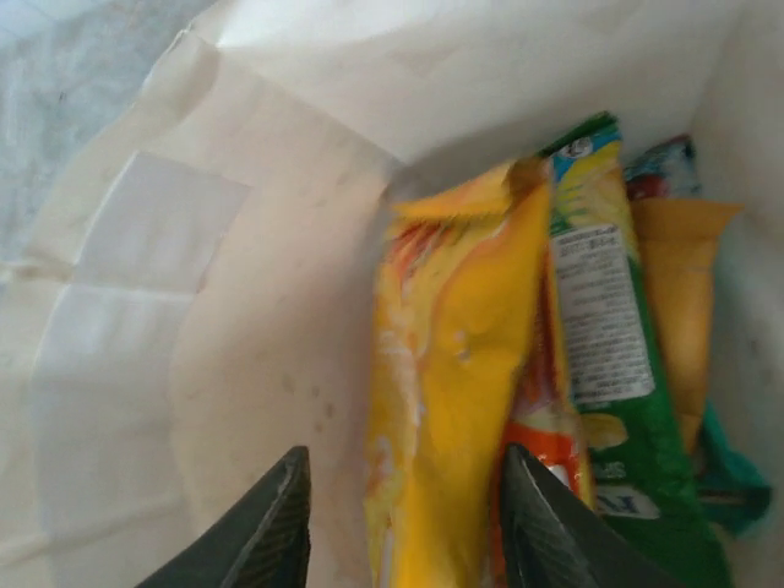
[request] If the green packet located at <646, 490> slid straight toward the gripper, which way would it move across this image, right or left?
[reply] left
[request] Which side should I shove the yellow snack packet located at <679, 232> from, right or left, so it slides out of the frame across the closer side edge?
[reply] left
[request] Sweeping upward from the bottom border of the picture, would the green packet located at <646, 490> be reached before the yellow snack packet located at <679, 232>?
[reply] yes
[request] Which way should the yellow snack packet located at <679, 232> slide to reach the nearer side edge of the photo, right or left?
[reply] right
